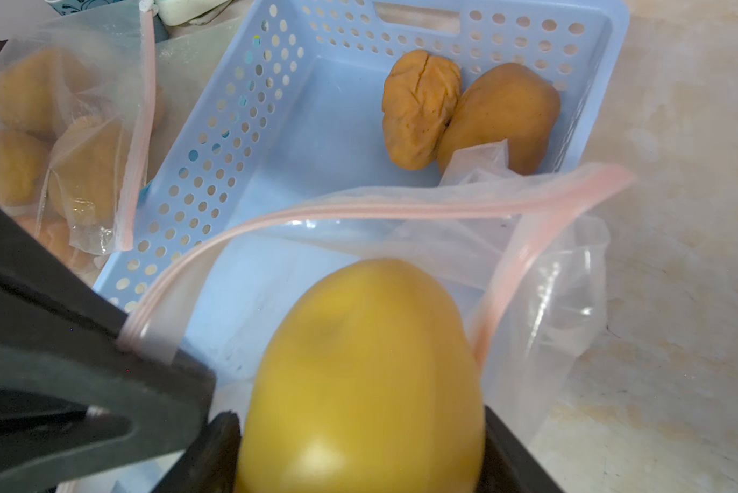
> Which is nearer the gripper: the tan potato located at 507,107, or the yellow potato located at 91,147? Reply in plain English.
The hand is nearer to either the tan potato located at 507,107 or the yellow potato located at 91,147, and that one is the tan potato.
> How far away is the pale blue perforated basket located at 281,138 from the hand's fingertips? Reply in plain English.
From the end effector fingertips to the pale blue perforated basket it is 28.4 cm.
